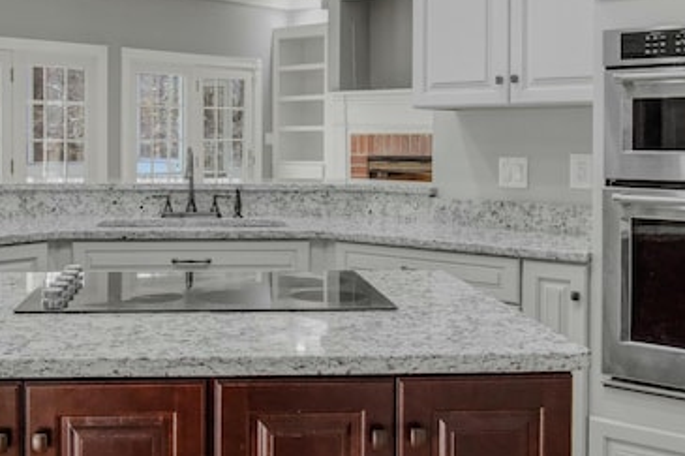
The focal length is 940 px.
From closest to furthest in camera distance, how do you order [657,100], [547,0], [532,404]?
1. [532,404]
2. [657,100]
3. [547,0]

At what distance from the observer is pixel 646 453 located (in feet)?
9.27

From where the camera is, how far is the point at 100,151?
7688mm

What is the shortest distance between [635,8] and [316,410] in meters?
1.81

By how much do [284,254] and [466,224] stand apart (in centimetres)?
77

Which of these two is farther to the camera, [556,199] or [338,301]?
[556,199]

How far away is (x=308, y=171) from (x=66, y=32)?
2734 mm

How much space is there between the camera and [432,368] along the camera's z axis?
4.95 feet

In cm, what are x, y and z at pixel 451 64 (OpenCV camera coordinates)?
(40, -60, 354)

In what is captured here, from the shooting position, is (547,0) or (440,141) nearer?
(547,0)

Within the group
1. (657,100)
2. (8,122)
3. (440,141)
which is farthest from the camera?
(8,122)

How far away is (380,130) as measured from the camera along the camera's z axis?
820 cm

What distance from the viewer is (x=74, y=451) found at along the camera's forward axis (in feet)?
4.68

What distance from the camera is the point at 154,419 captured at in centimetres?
144

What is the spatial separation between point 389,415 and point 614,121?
5.24 ft

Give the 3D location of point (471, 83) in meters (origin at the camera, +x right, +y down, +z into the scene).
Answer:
(0.47, -0.53, 3.50)

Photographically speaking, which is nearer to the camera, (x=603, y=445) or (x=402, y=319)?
(x=402, y=319)

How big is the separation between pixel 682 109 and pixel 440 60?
107 cm

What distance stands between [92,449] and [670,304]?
1854 millimetres

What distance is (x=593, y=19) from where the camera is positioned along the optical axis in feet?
9.43

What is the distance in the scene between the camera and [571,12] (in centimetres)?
322

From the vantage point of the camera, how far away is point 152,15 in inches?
316

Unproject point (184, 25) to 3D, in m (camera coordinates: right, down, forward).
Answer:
(-1.41, -1.81, 8.31)
